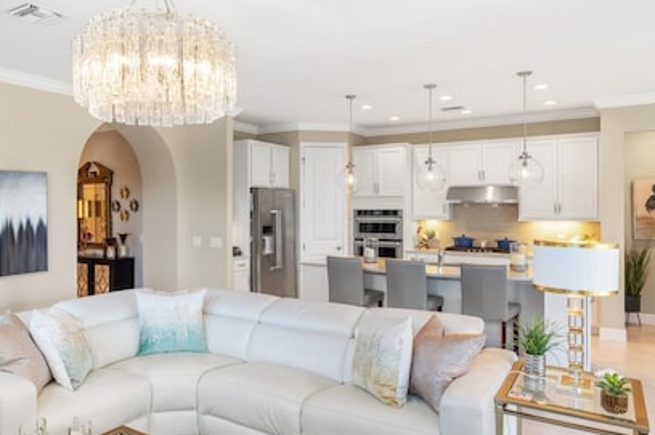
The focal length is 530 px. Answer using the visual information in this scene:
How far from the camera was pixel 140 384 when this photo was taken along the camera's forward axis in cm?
311

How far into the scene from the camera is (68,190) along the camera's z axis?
4.94m

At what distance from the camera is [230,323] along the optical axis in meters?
3.83

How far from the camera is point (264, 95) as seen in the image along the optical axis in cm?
576

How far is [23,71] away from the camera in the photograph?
4361 millimetres

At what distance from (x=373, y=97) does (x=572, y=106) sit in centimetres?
258

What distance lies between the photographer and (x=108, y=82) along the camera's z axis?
2275 millimetres

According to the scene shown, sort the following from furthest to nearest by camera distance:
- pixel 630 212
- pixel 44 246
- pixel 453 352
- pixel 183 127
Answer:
1. pixel 630 212
2. pixel 183 127
3. pixel 44 246
4. pixel 453 352

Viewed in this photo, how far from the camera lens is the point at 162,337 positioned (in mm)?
3669

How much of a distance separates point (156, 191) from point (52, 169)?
1726 millimetres

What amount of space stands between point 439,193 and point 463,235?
73 centimetres

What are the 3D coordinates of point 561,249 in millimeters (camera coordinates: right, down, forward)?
(1183, 164, 2865)

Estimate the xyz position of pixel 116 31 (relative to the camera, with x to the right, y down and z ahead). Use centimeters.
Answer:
(-94, -83, 225)

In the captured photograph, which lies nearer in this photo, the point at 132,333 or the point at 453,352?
the point at 453,352

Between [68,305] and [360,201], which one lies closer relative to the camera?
[68,305]

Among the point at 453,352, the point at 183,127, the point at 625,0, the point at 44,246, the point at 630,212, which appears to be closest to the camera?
the point at 453,352

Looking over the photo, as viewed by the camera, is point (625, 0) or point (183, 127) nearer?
point (625, 0)

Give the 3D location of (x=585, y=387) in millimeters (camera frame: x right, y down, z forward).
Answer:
(1287, 861, 2839)

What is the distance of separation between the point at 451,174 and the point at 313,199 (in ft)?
6.50

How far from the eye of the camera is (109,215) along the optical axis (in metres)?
7.25

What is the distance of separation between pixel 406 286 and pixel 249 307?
1.70 m

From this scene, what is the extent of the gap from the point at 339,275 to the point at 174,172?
8.03 ft

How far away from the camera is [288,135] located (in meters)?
7.68
